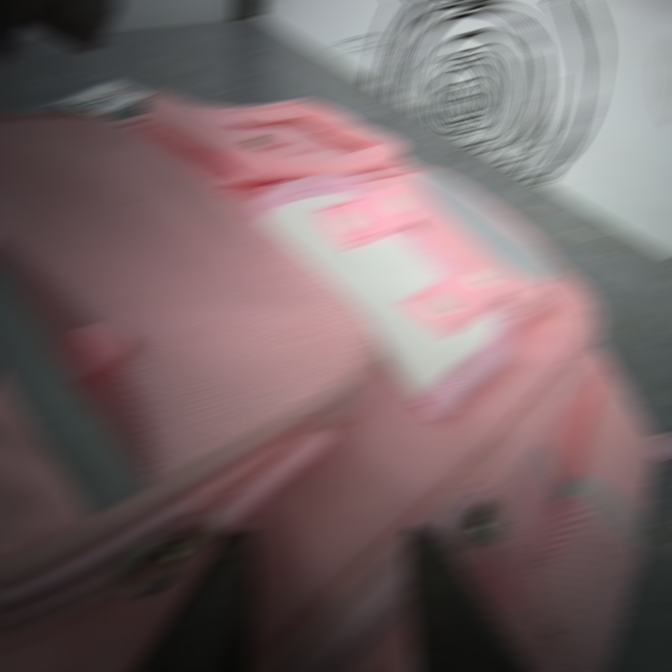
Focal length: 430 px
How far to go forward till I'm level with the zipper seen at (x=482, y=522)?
27mm
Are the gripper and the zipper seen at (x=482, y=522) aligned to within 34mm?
No
